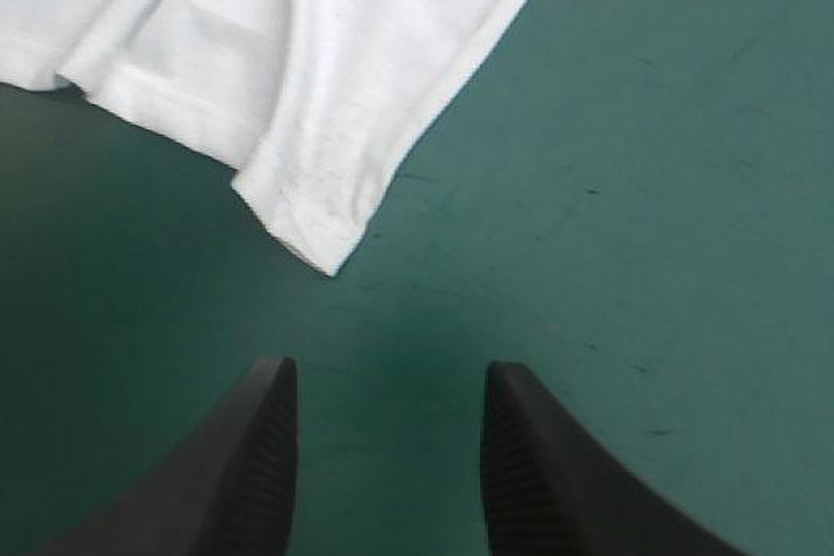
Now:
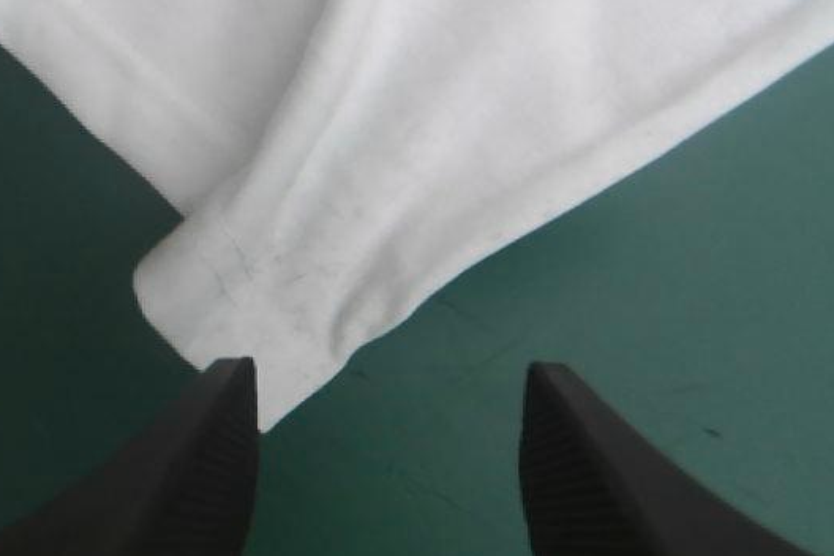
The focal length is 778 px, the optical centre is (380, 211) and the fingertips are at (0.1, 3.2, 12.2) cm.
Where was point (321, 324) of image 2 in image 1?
[344, 208]
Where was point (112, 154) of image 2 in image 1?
[202, 154]
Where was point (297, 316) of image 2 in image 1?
[328, 205]
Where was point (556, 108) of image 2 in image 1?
[425, 49]
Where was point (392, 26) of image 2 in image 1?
[327, 41]
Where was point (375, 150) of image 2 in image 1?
[339, 103]
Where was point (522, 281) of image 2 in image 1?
[445, 146]
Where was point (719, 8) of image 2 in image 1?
out of view
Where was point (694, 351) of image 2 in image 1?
[558, 148]
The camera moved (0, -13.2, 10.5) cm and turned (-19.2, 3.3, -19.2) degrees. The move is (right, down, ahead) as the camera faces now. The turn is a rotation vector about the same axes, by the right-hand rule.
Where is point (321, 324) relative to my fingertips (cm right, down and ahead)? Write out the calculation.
Same point in image 1: (344, 208)
Lens distortion: small
Without the rotation = (344, 208) rotated by (19.2, -3.3, 19.2) degrees = (345, -80)
Parallax in y = -80 − 324 = -404 px
Pixels from centre = -80 − 211 = -291 px
Depth = (focal length × move down − pixels from centre × move ahead) / parallax = (778 × (-13.2) − (-291) × 10.5) / (-404) = (-10269.6 − (-3055.5)) / (-404) = -7214.1 / (-404) = 17.9 cm
Right of the camera = (x − centre x) × depth / focal length = (321 − 380) × 17.9 / 778 = -1.4 cm
Down from the camera = (y − centre y) × depth / focal length = (324 − 211) × 17.9 / 778 = 2.6 cm
From the fingertips = (right, down, depth) − fingertips = (-1.4, 2.6, 17.9) − (0.1, 3.2, 12.2) = (-1.5, -0.6, 5.7) cm
Is that point where the fingertips would close? no
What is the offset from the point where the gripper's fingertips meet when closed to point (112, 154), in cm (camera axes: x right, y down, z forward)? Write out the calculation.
Same point in image 1: (202, 154)
Lens distortion: small
Without the rotation = (202, 154) rotated by (19.2, -3.3, 19.2) degrees = (213, -196)
Parallax in y = -196 − 154 = -350 px
Pixels from centre = -196 − 211 = -407 px
Depth = (focal length × move down − pixels from centre × move ahead) / parallax = (778 × (-13.2) − (-407) × 10.5) / (-350) = (-10269.6 − (-4273.5)) / (-350) = -5996.1 / (-350) = 17.1 cm
Right of the camera = (x − centre x) × depth / focal length = (112 − 380) × 17.1 / 778 = -5.9 cm
Down from the camera = (y − centre y) × depth / focal length = (154 − 211) × 17.1 / 778 = -1.3 cm
From the fingertips = (right, down, depth) − fingertips = (-5.9, -1.3, 17.1) − (0.1, 3.2, 12.2) = (-6.0, -4.5, 4.9) cm
Is that point where the fingertips would close? no
